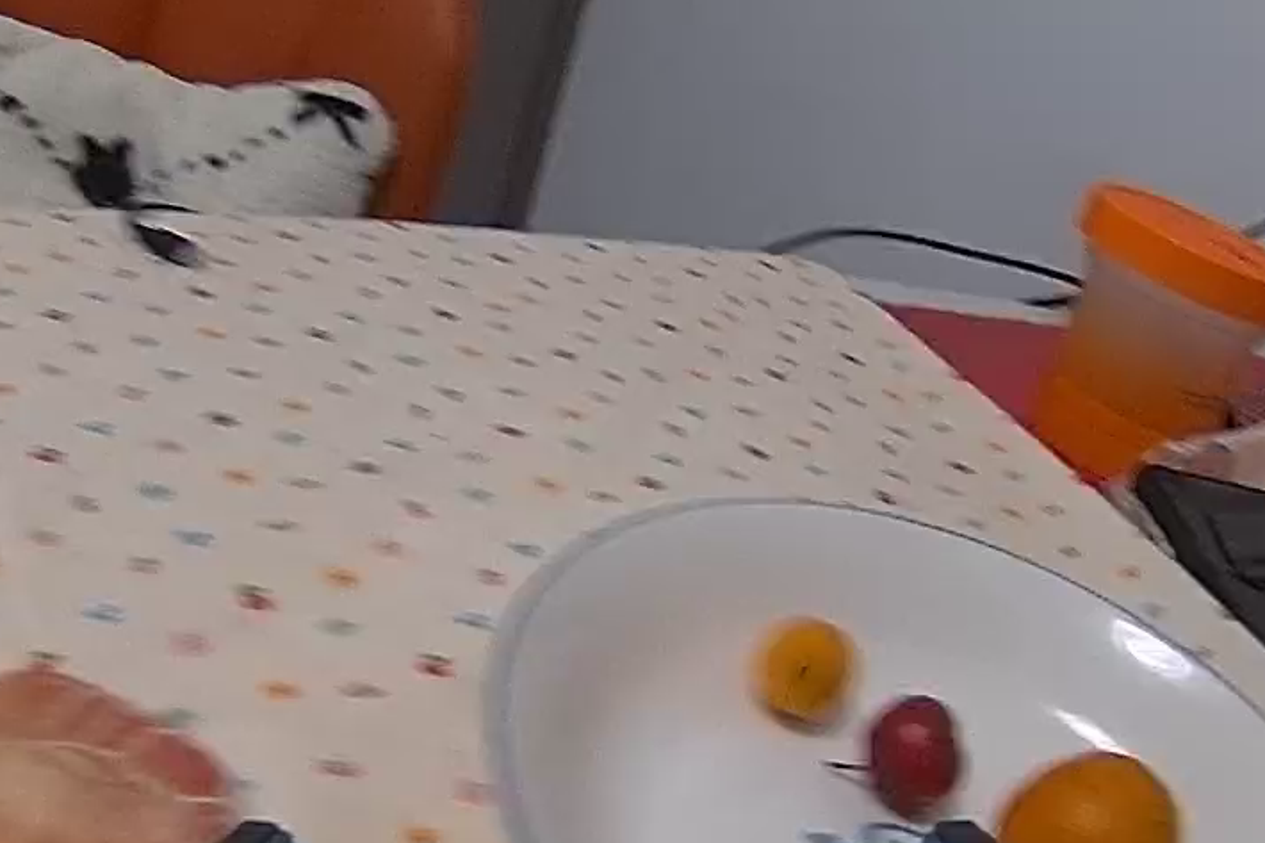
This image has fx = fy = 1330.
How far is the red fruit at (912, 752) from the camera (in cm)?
29.8
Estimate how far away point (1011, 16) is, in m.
1.140
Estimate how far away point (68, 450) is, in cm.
33.7
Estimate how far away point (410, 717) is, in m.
0.286
